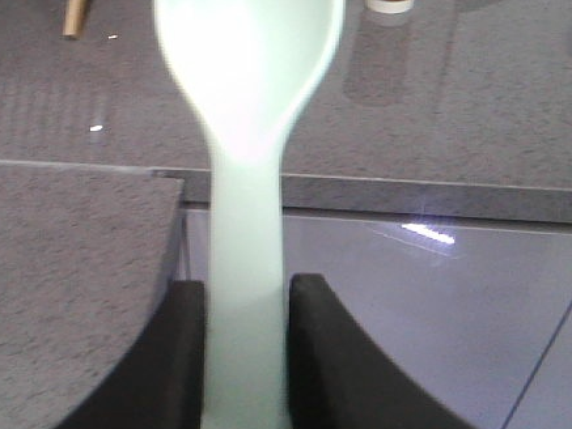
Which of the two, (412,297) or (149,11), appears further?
(149,11)

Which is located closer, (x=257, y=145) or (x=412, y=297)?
(x=257, y=145)

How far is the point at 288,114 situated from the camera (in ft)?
0.405

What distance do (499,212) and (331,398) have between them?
0.538 meters

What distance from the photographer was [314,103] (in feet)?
2.098

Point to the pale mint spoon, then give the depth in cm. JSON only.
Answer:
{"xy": [248, 30], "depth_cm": 13.3}

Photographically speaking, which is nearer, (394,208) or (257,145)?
(257,145)

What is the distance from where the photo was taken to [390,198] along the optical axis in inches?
22.87

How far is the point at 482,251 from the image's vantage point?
635 millimetres

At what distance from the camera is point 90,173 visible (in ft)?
1.847

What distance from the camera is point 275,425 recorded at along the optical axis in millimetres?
94

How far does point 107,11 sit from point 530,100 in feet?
1.589

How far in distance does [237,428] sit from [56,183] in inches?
19.35

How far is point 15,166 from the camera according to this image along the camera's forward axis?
564 millimetres

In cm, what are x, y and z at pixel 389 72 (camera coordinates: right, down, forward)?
(10.9, -14.9, 68.3)

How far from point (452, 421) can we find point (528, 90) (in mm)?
649

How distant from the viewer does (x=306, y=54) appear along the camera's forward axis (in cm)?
12.9

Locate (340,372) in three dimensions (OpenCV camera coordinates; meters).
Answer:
(0.007, 0.020, 0.087)
